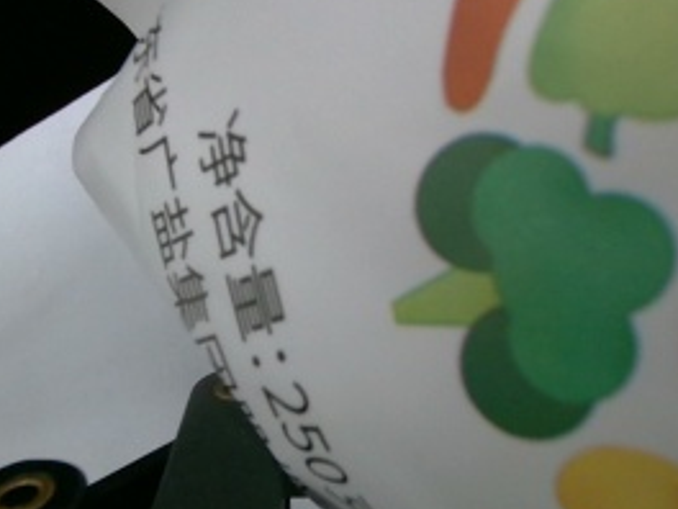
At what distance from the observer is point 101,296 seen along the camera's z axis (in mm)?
225

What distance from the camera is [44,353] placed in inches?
8.45

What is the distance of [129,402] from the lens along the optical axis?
184 mm

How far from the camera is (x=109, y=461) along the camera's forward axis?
17.1 centimetres

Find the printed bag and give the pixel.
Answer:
(589, 219)

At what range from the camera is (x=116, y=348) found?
20.3cm

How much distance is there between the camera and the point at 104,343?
0.681 feet

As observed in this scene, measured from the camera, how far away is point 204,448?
0.078 m

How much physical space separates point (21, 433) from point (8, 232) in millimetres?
131

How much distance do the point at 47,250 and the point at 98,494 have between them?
0.214 m

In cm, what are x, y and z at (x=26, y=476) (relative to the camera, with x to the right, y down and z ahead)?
(-4.1, 2.9, 7.4)

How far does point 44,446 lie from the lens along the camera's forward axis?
0.184 meters

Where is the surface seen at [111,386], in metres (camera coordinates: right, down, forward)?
(-0.077, 0.045, 0.191)

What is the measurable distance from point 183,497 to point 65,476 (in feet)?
0.060
